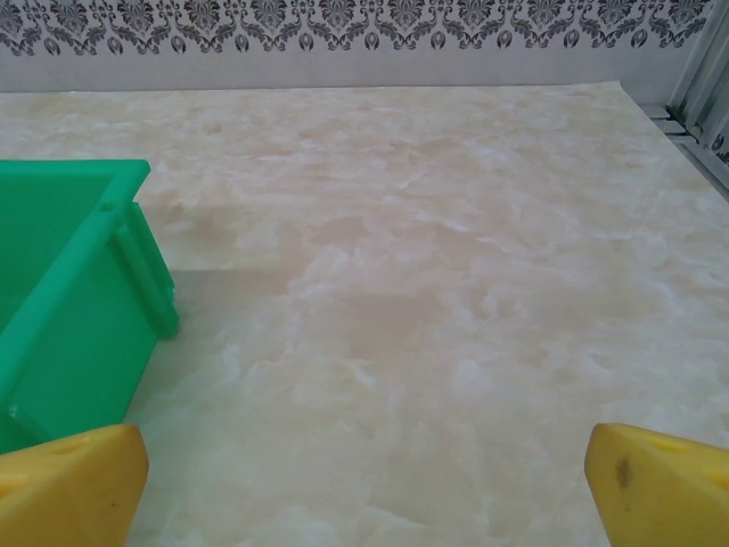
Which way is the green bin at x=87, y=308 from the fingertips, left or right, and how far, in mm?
left by 98
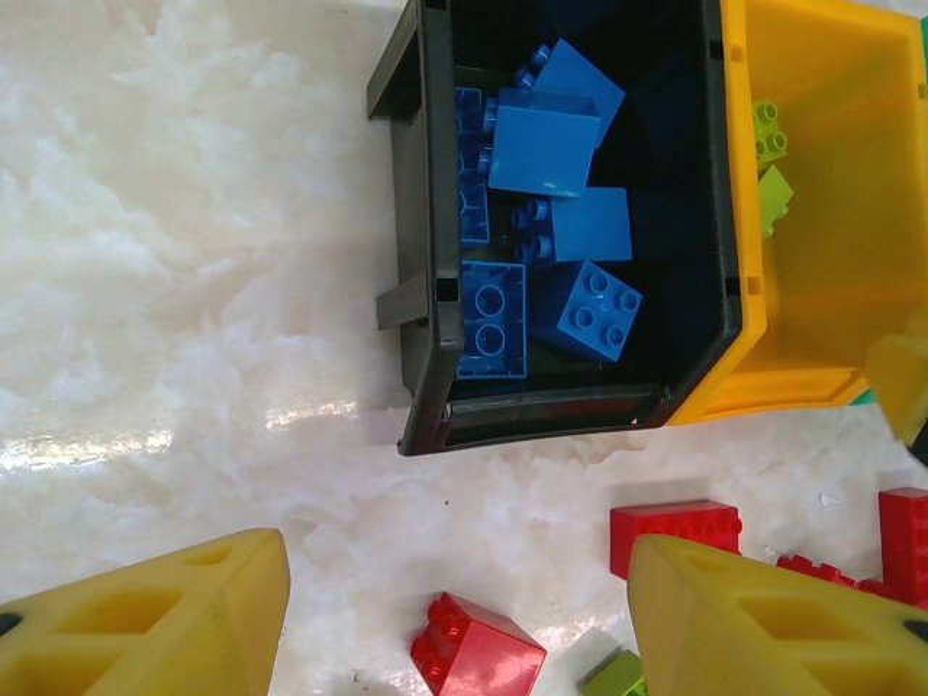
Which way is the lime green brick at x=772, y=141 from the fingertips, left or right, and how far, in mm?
right by 163
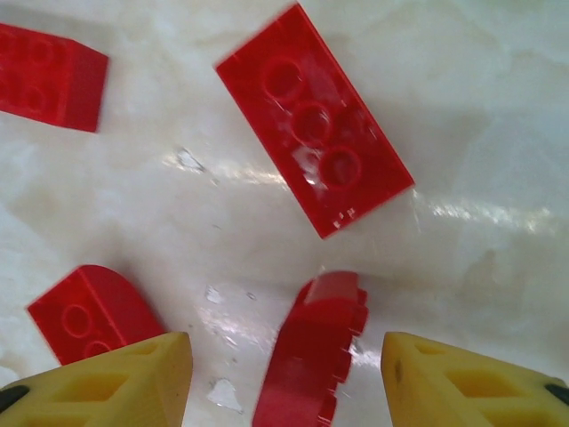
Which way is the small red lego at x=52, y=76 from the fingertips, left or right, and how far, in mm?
left by 85
